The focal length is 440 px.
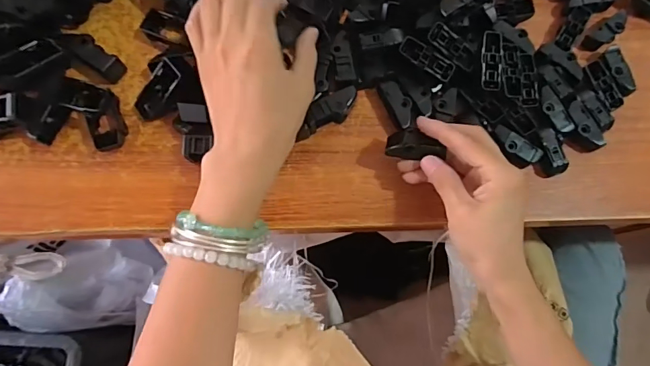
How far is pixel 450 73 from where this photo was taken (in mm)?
346

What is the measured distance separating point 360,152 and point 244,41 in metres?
0.13

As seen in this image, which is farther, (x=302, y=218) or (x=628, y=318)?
(x=628, y=318)

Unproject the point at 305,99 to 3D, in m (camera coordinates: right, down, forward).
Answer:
(-0.012, -0.058, 0.310)

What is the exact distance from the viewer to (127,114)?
14.83 inches

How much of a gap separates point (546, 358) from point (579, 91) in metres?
0.23

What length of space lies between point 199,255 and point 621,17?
0.41 metres

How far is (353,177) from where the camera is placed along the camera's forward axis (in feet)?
1.18

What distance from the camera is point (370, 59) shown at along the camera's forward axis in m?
0.37

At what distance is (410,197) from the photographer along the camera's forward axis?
1.138ft

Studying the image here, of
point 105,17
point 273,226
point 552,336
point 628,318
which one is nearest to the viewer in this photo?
point 552,336

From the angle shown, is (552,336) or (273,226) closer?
(552,336)

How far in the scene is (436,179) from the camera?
31.4 centimetres

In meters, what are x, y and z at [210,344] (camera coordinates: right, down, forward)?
(-0.071, 0.102, 0.287)

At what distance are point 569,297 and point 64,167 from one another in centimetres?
50.7

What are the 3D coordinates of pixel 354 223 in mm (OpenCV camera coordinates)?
(25, 33, 352)

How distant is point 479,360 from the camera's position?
0.41m

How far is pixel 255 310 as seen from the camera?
1.122 feet

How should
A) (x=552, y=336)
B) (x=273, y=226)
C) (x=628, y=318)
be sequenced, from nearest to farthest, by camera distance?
(x=552, y=336), (x=273, y=226), (x=628, y=318)

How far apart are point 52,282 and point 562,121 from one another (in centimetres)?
79.6

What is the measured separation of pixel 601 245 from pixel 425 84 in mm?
332

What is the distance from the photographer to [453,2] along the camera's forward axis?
33.9cm
